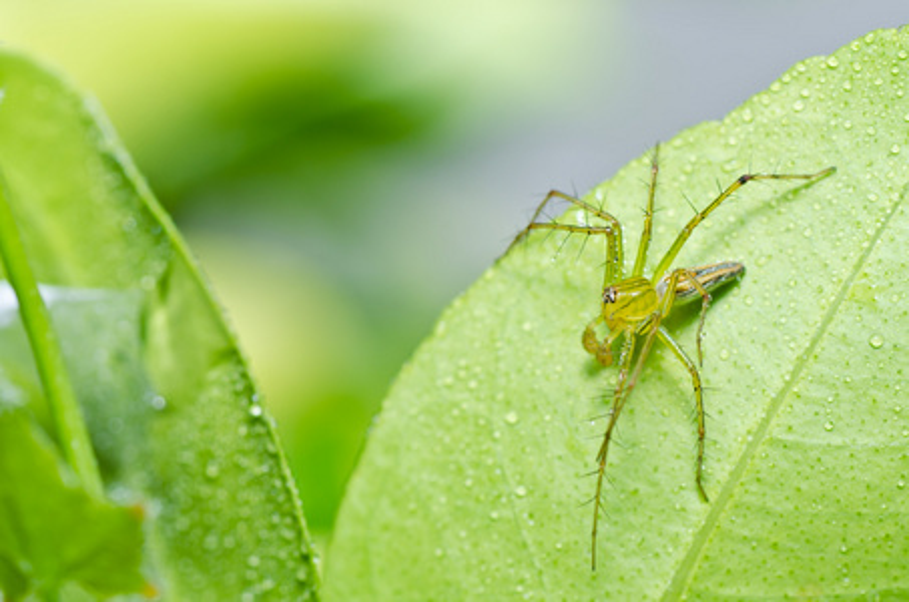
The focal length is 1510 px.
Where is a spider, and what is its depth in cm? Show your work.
Location: (647, 304)
Opposite edges: (594, 568), (655, 151)
Size in pixels = sqrt((655 - 594)**2 + (568 - 151)**2) = 421 px
True size ~ 2.2 cm
Distance from the camera = focal length * true size / size in pixels = 1510 * 2.2 / 421 = 7.9 cm
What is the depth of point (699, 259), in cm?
7.0
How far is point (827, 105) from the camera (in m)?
0.065
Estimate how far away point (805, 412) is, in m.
0.062
